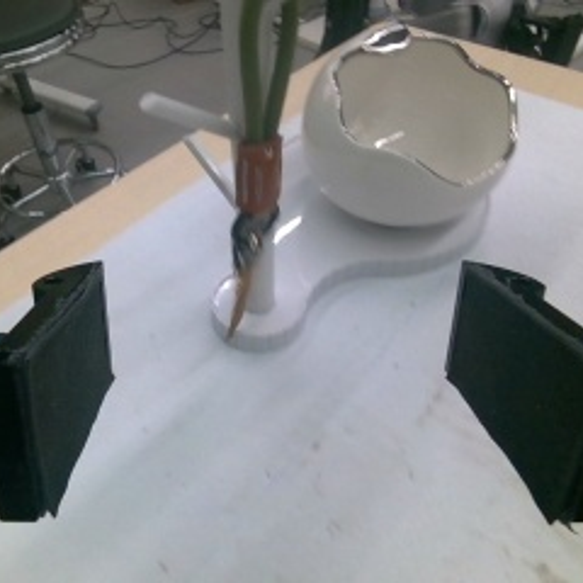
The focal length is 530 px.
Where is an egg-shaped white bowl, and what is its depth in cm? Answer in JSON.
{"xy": [409, 125], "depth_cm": 37.1}
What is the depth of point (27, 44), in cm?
95.8
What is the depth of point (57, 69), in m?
1.920
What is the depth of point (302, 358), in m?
0.310
